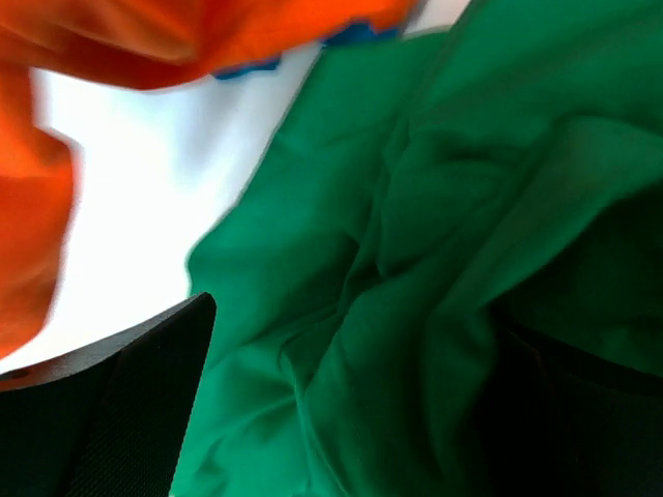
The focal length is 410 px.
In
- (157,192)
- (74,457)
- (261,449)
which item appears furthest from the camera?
(157,192)

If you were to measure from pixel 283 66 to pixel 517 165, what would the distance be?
0.425 ft

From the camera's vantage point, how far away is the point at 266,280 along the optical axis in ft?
0.603

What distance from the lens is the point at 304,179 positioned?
0.590 ft

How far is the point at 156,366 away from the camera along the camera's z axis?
10.4 centimetres

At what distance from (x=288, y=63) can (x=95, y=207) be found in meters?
0.153

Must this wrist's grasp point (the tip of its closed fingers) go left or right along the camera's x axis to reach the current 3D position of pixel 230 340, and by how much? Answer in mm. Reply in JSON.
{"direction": "left", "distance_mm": 47}

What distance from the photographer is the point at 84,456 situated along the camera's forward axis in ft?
0.243

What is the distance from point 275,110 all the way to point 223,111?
0.105 feet

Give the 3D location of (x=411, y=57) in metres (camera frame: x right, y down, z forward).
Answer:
(0.031, -0.080, 0.165)

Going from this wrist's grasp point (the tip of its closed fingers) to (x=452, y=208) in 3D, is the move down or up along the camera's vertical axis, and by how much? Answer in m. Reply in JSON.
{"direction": "up", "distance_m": 0.031}

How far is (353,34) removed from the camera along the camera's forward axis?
0.559 ft

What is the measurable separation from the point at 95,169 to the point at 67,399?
22.5 cm

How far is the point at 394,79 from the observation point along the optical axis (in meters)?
0.168

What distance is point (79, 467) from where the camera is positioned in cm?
7.4

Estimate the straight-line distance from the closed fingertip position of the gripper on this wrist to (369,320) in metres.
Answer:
0.029

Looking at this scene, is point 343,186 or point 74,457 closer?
point 74,457

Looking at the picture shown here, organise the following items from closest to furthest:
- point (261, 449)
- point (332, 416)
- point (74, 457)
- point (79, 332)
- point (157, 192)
point (74, 457) < point (332, 416) < point (261, 449) < point (157, 192) < point (79, 332)

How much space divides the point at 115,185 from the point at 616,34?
0.256 m

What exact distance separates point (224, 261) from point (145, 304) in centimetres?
8.1

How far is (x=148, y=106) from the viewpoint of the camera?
0.773 feet

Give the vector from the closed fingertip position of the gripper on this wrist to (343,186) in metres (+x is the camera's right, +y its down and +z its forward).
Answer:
(0.004, -0.044, 0.024)

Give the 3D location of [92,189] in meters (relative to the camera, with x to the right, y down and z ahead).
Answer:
(-0.154, -0.039, 0.254)

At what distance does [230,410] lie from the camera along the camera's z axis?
172 millimetres

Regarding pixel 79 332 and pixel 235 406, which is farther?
pixel 79 332

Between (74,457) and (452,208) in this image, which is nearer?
(74,457)

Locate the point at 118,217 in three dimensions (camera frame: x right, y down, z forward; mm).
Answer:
(-134, -21, 248)
